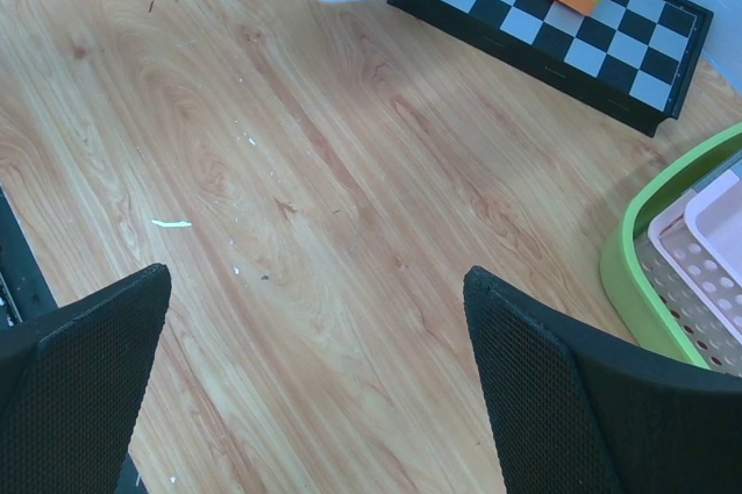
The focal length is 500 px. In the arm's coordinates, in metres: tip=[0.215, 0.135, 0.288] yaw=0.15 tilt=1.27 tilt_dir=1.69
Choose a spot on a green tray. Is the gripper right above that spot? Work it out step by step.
Green tray: at (635, 301)
Spot straight below the gripper: (288, 369)
Error right in the picture ≈ 0.272 m
Error up in the picture ≈ 0.051 m
Picture right, in the arm's axes = (cos(yaw), sin(yaw)) = (cos(0.15), sin(0.15)) = (0.989, 0.149)
Picture up, in the arm's axes = (-sin(yaw), cos(yaw)) = (-0.149, 0.989)
Move = error right × picture right + error up × picture up = 0.272 × (0.989, 0.149) + 0.051 × (-0.149, 0.989) = (0.261, 0.091) m
Goal = tip + move = (0.215, 0.135) + (0.261, 0.091) = (0.476, 0.226) m
Distance to move = √(0.261² + 0.091²) = 0.276 m
Lined up (within 0.02 m)? 0.276 ≥ 0.02, so no
